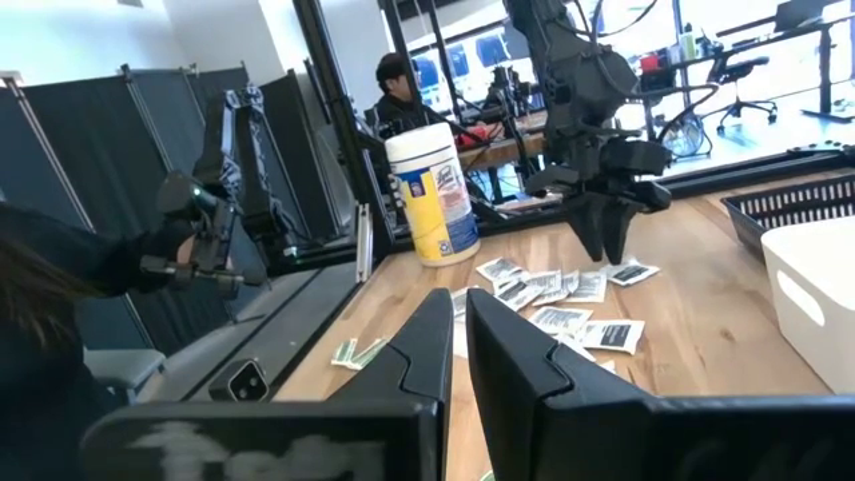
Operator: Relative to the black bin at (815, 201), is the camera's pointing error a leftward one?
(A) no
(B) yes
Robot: B
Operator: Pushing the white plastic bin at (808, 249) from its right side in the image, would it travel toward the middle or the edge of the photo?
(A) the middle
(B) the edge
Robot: A
